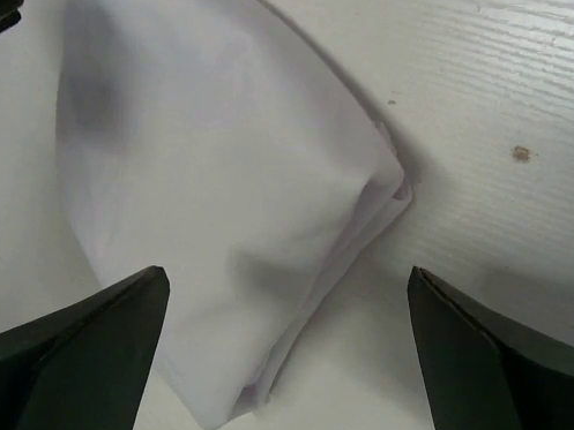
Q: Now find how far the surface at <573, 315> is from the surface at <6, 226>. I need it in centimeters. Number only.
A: 50.5
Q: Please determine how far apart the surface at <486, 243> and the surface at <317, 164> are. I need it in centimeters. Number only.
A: 7.3
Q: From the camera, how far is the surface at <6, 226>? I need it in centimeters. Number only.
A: 47.3
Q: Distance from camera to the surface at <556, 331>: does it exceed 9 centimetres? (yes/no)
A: yes
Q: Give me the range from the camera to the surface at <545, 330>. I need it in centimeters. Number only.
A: 16.0
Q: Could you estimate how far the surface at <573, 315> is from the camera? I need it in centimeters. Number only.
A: 15.3
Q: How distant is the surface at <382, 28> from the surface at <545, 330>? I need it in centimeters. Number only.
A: 13.1
